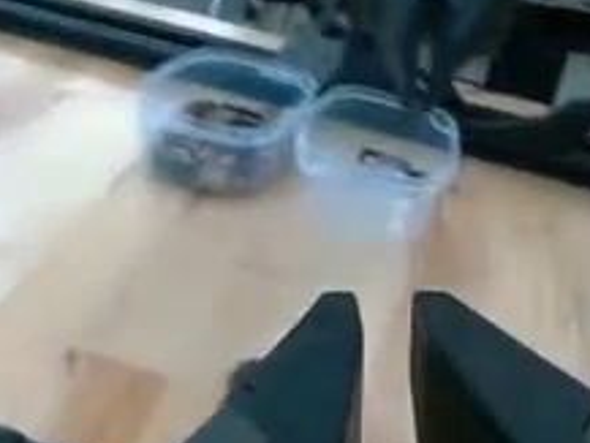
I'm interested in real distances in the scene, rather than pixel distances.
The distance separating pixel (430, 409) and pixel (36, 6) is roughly 0.896 metres.
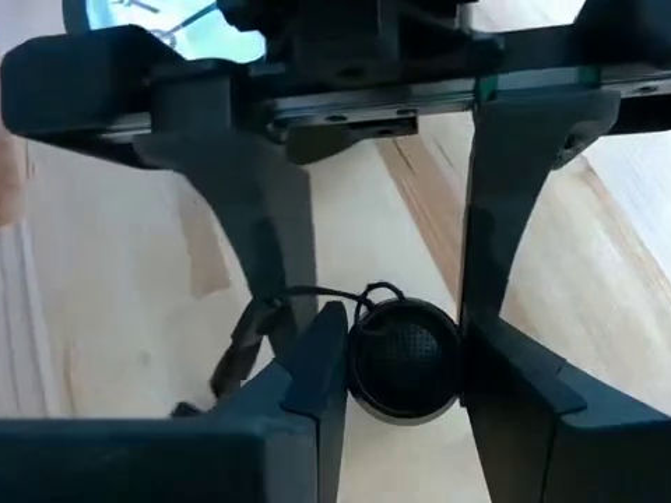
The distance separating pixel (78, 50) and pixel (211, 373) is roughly 0.132 metres.
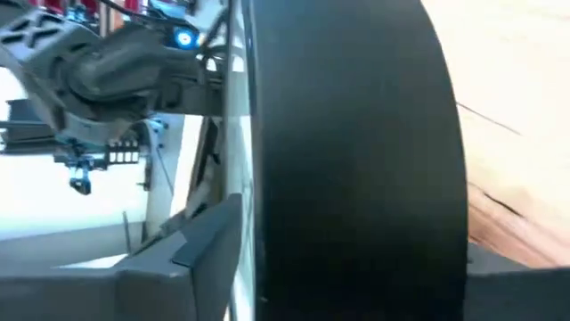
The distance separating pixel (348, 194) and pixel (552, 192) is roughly 0.098 metres.
